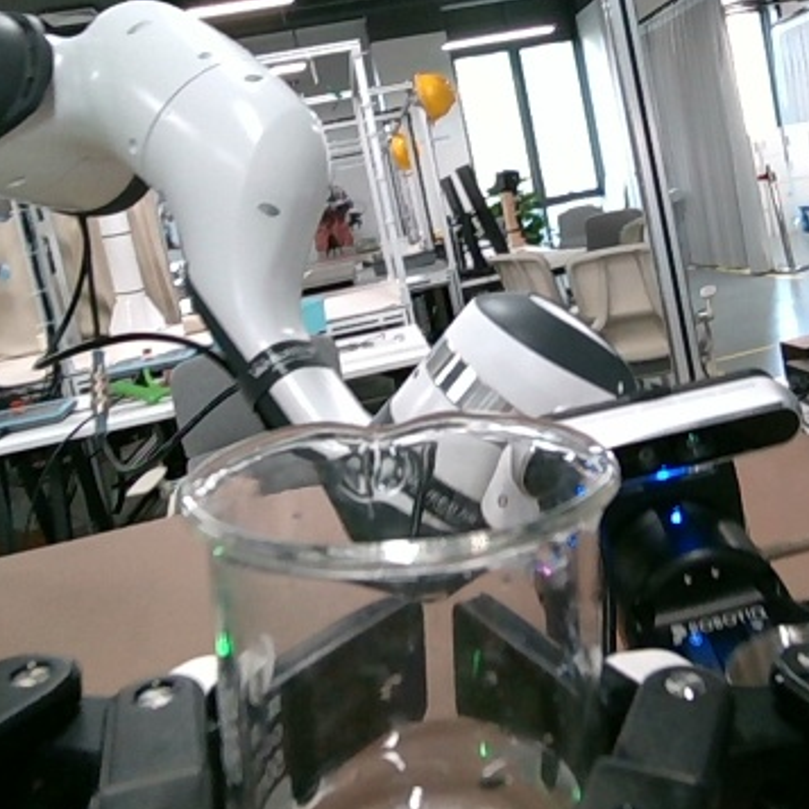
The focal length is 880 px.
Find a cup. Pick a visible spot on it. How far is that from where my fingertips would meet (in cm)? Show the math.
Where the fingertips would meet: at (446, 601), depth: about 16.4 cm
Cup: at (404, 572), depth: about 9.4 cm
Forward = object depth - fingertip depth = 9.4 - 16.4 = -7.0 cm
Right of the fingertips: about 0.0 cm
Down from the fingertips: about -2.9 cm
Total distance = sqrt(forward^2 + right^2 + down^2) = sqrt((-7.0)^2 + 0.0^2 + (-2.9)^2) = 7.6 cm
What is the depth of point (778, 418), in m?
0.308
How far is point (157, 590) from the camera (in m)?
1.048
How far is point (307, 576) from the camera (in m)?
0.095
